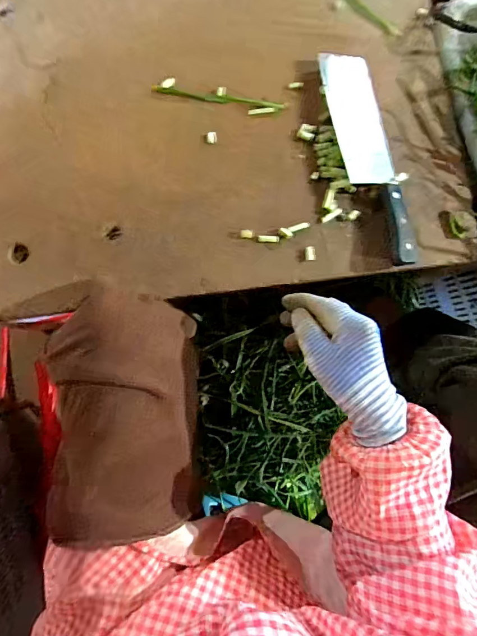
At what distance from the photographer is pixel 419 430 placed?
13.05 inches

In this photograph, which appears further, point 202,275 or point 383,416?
point 202,275

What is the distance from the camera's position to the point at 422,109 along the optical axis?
0.49 m

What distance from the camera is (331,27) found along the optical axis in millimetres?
486

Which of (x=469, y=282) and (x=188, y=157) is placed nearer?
(x=188, y=157)

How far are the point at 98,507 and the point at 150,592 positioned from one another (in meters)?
0.09

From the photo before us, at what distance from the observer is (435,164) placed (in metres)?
0.48

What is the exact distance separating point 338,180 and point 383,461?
318 mm

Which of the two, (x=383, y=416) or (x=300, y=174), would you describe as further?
(x=300, y=174)

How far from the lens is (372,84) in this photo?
484 millimetres

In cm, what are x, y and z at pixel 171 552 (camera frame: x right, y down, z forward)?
(-6.1, 21.4, 34.8)

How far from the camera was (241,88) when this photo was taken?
45.7 cm

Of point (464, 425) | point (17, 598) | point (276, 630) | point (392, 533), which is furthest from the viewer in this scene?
point (17, 598)

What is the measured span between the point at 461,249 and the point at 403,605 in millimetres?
388

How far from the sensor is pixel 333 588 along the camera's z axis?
381 mm

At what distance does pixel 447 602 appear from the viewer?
0.28 meters

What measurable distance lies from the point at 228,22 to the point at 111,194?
0.852ft

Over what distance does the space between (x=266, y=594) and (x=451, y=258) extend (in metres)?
0.42

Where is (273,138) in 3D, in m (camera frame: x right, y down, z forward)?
(0.042, -0.215, 0.457)

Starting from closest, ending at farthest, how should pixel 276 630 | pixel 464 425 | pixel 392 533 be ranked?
pixel 276 630
pixel 392 533
pixel 464 425

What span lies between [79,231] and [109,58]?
21.0 cm

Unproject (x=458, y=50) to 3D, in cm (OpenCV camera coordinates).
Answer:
(29.6, -36.0, 51.5)

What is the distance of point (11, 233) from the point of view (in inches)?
16.00
